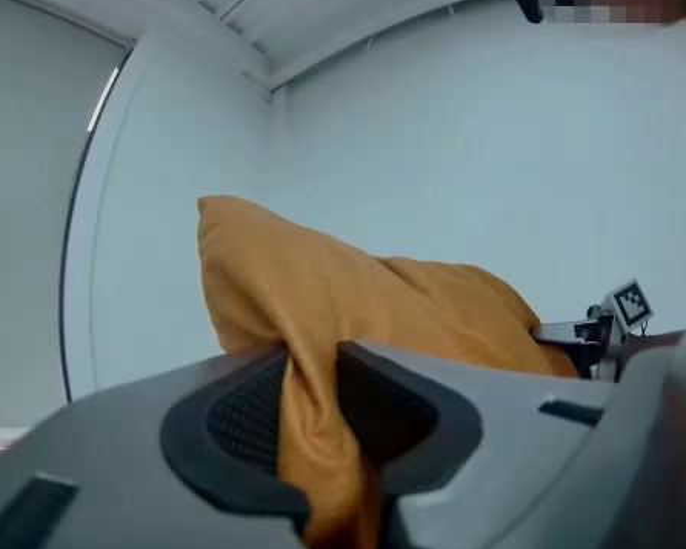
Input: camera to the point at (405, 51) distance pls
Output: The camera is 41.3 in from the point at (405, 51).
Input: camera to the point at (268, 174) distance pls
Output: The camera is 55.3 in from the point at (268, 174).
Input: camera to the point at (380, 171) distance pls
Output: The camera is 45.2 in from the point at (380, 171).
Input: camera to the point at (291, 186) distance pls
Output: The camera is 54.4 in from the point at (291, 186).
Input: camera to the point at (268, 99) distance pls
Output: The camera is 55.5 in from the point at (268, 99).
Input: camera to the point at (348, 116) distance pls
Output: The camera is 48.5 in from the point at (348, 116).
